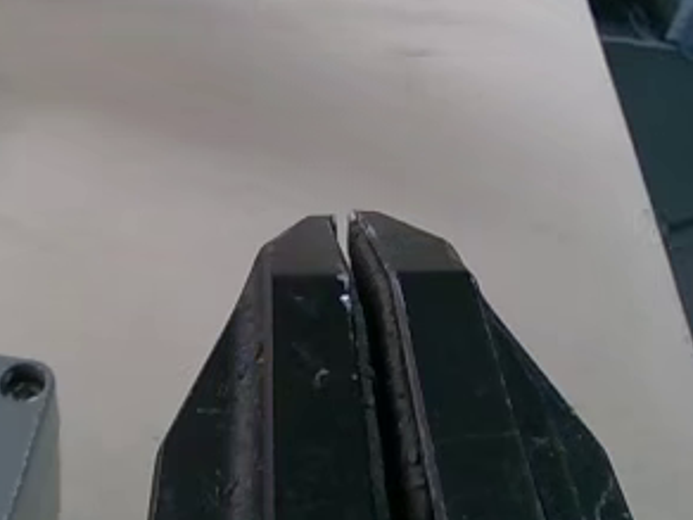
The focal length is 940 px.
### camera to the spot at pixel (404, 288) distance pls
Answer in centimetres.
7.6 cm

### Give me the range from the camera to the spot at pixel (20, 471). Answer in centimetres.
14.4 cm

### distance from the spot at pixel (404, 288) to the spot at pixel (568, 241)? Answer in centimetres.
21.9 cm

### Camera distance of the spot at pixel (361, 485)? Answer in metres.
0.062 m

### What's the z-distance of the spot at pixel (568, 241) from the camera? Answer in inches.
11.3 in

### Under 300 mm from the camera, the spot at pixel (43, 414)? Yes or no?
yes

